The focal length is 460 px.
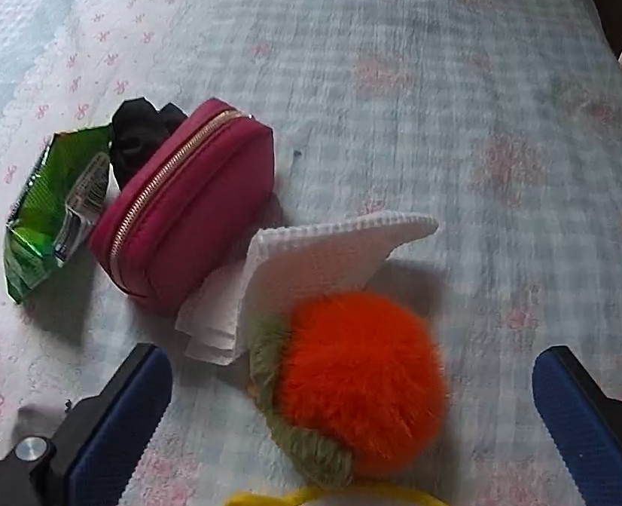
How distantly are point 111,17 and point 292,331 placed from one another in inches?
14.91

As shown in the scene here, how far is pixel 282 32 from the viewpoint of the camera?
34.1cm

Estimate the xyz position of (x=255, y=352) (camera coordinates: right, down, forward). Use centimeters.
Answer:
(-2.1, 3.7, 17.0)

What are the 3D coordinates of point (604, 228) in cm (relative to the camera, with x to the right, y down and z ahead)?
(17.4, -1.3, 23.6)

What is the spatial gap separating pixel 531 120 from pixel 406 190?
0.365ft

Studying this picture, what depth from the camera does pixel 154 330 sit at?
232 mm

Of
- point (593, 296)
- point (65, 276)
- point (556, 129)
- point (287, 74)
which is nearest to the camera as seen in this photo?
point (593, 296)

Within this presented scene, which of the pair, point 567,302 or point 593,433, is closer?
point 593,433

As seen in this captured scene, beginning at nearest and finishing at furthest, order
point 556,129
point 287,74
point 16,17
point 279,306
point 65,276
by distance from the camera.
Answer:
point 279,306 → point 65,276 → point 556,129 → point 287,74 → point 16,17

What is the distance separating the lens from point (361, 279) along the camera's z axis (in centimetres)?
20.7

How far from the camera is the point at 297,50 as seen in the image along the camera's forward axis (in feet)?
1.08

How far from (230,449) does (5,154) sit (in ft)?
0.94

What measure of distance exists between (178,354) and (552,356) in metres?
0.18

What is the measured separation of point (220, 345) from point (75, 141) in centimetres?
14.3

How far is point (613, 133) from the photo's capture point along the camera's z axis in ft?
0.89

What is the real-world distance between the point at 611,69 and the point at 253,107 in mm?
292

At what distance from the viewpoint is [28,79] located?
348 mm

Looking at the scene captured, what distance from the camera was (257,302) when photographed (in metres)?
0.19

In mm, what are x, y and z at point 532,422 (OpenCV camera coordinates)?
(103, 82, 191)

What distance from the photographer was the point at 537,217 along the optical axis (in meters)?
0.24

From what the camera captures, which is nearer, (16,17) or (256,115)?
(256,115)

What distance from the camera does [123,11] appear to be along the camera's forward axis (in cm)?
38.0

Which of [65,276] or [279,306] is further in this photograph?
[65,276]
